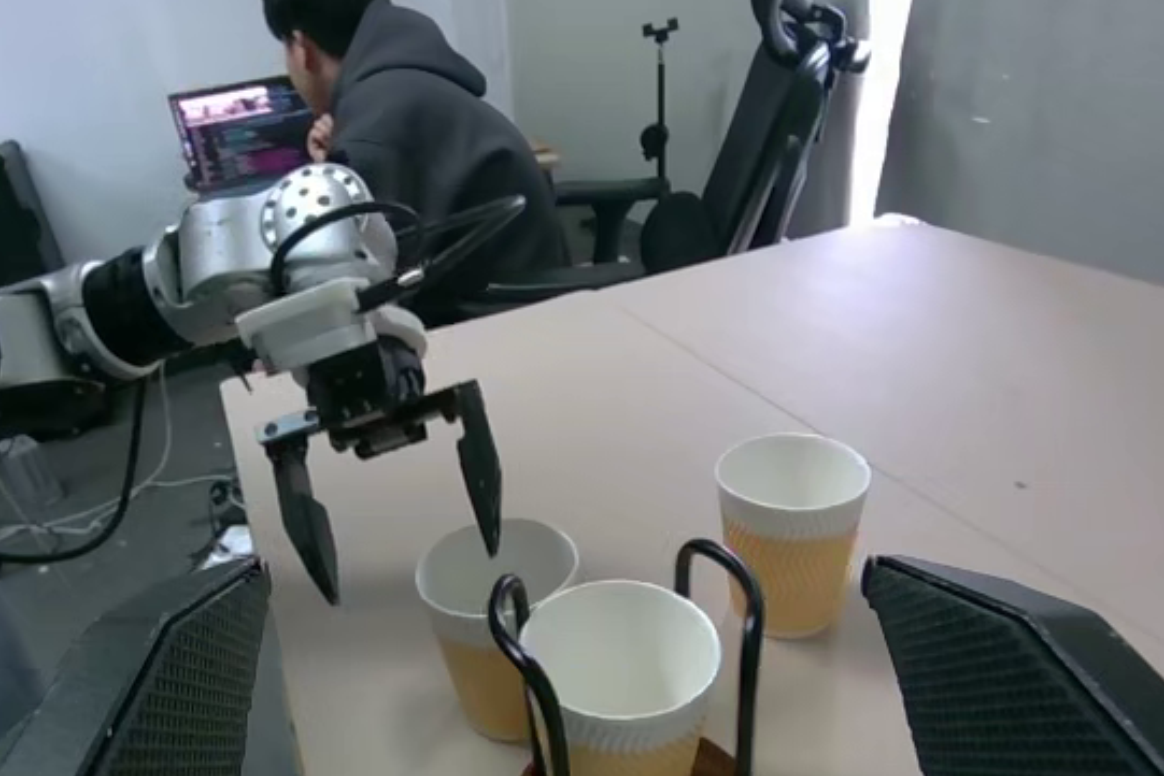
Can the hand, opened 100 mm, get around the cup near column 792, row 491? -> yep
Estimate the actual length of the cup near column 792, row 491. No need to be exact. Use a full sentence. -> Physically, the cup near column 792, row 491 is about 101 mm in length.
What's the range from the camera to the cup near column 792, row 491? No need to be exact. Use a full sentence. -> The camera sees the cup near column 792, row 491 at a depth of 433 mm.
